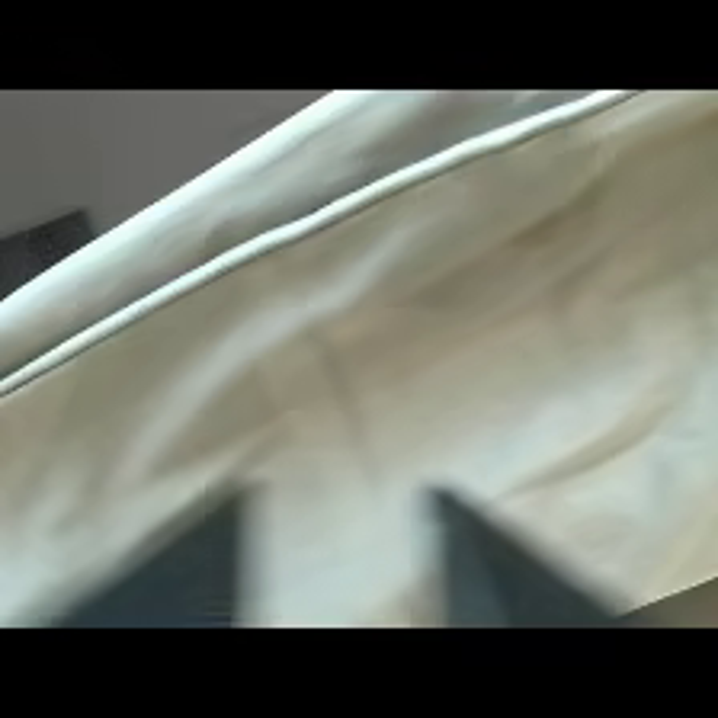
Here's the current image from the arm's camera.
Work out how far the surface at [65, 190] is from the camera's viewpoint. 212 mm
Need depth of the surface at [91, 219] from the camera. 213 mm
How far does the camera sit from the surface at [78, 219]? 213 mm
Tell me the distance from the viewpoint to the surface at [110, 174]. 209 mm
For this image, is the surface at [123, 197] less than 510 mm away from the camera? Yes
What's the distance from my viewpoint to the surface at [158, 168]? 207 mm
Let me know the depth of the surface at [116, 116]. 203 mm
